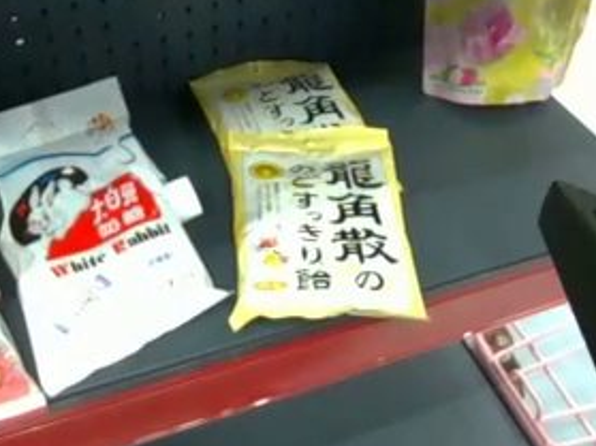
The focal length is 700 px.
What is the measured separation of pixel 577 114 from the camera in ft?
2.359

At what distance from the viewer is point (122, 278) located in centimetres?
45.6

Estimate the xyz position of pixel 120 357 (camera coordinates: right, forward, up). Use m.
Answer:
(-0.115, 0.441, -0.088)

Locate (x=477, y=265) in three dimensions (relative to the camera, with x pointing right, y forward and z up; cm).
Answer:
(13.0, 53.0, -3.2)

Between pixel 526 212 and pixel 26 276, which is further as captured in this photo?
pixel 526 212

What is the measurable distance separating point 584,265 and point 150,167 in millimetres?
425

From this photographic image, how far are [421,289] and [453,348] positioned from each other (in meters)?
0.454

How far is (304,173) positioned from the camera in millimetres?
546

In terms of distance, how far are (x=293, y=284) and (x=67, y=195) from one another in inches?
6.71

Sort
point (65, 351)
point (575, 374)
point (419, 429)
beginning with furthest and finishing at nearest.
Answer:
point (575, 374) > point (419, 429) > point (65, 351)

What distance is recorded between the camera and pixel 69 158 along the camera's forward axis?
0.497m

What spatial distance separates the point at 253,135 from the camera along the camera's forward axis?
57.9 cm

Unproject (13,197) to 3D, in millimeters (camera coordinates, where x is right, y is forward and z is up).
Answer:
(-199, 469, 18)

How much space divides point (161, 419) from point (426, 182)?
287 millimetres

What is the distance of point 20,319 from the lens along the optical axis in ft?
1.453

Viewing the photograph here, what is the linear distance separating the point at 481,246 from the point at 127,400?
0.286 meters

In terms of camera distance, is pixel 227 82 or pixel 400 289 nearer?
pixel 400 289

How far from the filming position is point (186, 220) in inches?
20.72

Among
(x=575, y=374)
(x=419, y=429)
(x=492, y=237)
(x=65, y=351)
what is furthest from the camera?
(x=575, y=374)

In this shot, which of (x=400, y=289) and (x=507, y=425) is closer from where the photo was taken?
(x=400, y=289)

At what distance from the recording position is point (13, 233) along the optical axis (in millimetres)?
454

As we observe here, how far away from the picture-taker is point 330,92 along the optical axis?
2.047 ft

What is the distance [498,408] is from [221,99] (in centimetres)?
53.9
